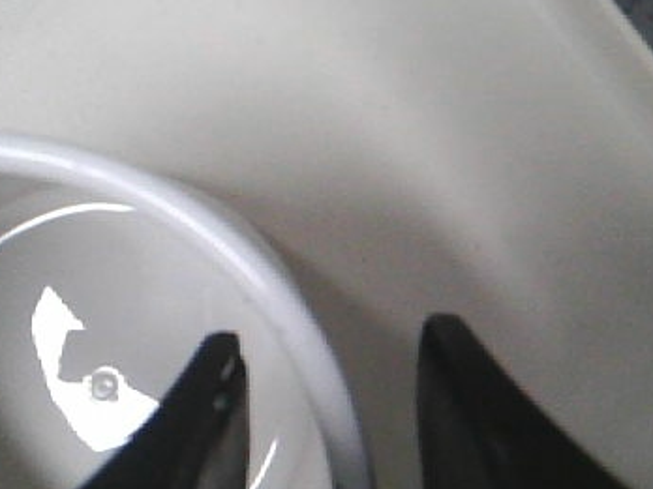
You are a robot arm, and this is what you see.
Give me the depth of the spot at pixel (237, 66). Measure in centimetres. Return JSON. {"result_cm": 19.2}
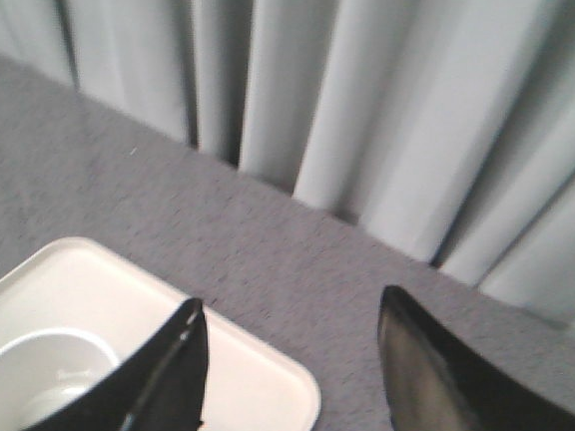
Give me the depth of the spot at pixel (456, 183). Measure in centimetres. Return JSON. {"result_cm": 48.6}
